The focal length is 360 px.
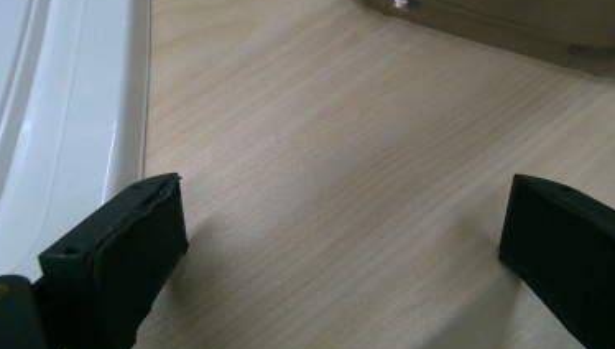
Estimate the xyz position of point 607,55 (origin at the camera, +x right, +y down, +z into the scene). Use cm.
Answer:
(10.9, -4.4, 12.8)

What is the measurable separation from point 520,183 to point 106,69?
5.36 inches

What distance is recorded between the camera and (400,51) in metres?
0.13

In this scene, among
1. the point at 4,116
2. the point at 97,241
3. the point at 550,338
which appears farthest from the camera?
the point at 4,116

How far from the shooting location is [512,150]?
0.367 ft

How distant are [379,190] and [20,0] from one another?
162 mm

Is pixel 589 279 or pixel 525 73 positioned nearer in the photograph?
pixel 589 279

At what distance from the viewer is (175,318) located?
0.09 metres

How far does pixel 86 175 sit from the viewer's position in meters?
0.11

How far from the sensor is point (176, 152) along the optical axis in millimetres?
113

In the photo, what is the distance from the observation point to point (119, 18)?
14.0 centimetres

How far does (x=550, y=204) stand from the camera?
7.3 centimetres

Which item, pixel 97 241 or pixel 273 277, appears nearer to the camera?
pixel 97 241

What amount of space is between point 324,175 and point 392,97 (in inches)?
1.48

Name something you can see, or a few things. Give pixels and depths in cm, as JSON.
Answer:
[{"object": "white lid", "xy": [51, 99], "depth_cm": 12.3}]

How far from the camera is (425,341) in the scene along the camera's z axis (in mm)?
88

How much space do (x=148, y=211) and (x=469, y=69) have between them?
0.375ft

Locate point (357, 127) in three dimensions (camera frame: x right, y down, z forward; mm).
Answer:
(16, -15, 116)
